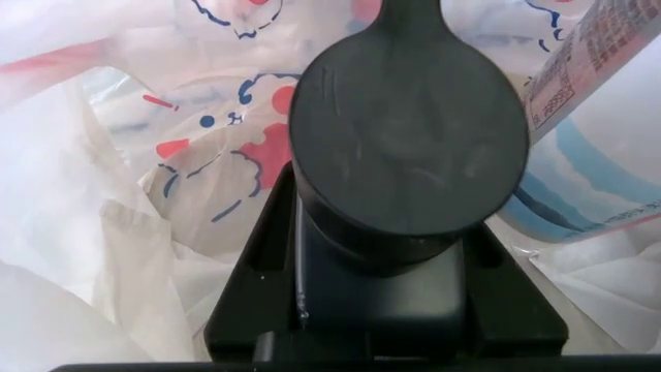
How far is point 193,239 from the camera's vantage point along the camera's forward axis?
0.174 meters

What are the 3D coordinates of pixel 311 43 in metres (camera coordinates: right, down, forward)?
(-0.009, -0.066, 0.156)

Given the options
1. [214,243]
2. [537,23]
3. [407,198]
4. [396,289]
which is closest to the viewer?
[407,198]

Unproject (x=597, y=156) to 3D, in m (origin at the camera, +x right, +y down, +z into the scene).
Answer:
(0.062, -0.007, 0.078)

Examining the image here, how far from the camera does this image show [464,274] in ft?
0.247

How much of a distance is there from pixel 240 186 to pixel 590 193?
0.150 meters

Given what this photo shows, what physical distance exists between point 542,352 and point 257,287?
61 millimetres

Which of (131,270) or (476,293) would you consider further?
(131,270)

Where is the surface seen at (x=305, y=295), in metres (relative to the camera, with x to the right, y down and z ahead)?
(-0.005, 0.023, 0.070)

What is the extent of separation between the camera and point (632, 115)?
0.214 ft

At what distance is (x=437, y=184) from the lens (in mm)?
48

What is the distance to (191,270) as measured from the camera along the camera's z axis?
165mm

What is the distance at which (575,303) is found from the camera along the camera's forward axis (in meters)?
0.145

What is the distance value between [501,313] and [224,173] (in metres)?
0.151

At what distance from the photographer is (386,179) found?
48 mm

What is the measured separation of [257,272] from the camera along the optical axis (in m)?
0.080

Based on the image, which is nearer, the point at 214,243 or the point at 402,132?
the point at 402,132

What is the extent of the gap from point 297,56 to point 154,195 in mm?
107

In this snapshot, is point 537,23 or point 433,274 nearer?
point 433,274

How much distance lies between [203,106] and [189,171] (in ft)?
0.123

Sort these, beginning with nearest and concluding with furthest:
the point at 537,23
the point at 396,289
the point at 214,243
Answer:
the point at 396,289 < the point at 537,23 < the point at 214,243

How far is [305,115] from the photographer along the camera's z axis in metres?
0.052
